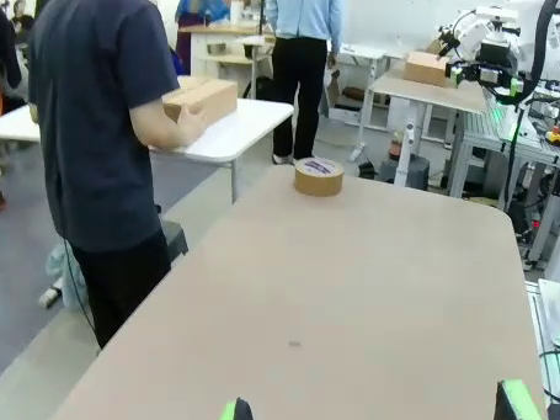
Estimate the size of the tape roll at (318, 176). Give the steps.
Actual span ≈ 10.8 cm
Opposite edges: (296, 177), (342, 177)
Apparent span = 342 - 296 = 46 px
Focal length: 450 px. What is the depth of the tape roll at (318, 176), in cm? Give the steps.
Depth = focal length * actual span / apparent span = 450 * 10.8 / 46 = 105.7 cm
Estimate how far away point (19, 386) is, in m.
1.306
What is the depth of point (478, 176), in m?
2.736
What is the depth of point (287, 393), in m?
0.566
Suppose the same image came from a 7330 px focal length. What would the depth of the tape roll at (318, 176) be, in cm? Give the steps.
Depth = focal length * actual span / apparent span = 7330 * 10.8 / 46 = 1721.0 cm
